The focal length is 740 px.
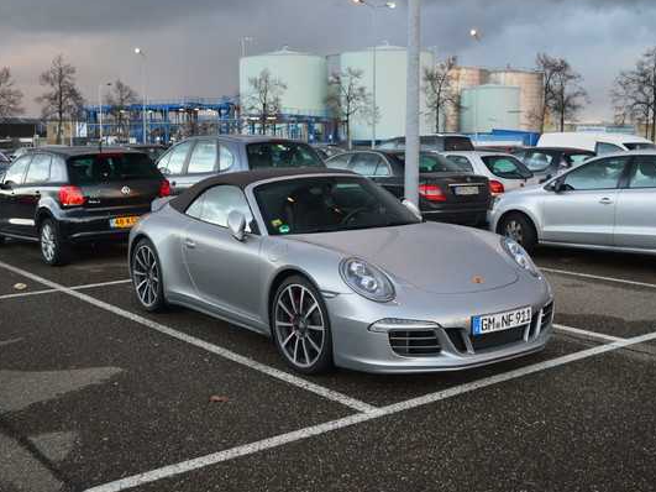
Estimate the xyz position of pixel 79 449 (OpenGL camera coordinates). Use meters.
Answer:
(-1.31, -1.07, -3.90)

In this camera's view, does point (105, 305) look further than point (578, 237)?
No

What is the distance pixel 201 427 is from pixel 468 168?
1118cm

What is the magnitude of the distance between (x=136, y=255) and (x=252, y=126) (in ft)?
236

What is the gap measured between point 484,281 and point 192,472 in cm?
229

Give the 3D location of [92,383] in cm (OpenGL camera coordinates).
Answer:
(-159, -93, -499)

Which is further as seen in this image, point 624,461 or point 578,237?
point 578,237

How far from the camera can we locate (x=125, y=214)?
386 inches

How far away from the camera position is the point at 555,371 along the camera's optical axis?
5.17 metres

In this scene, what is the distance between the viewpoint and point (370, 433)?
13.4 ft

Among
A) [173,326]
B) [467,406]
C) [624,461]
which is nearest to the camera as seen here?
[624,461]

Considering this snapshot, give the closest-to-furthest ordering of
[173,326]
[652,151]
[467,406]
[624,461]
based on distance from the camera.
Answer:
[624,461] < [467,406] < [173,326] < [652,151]

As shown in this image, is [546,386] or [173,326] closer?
[546,386]

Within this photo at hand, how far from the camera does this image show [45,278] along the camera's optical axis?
357 inches

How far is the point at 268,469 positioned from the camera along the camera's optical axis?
362cm

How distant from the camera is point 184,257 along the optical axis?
20.7 ft

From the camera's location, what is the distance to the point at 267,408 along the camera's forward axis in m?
4.48

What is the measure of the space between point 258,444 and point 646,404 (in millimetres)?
2356

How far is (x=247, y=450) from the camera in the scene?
385 cm

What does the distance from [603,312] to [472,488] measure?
4.20m

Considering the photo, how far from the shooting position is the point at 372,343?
452cm

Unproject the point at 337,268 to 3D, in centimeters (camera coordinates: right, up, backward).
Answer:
(6, -15, -479)

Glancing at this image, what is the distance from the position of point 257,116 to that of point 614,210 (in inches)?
2548
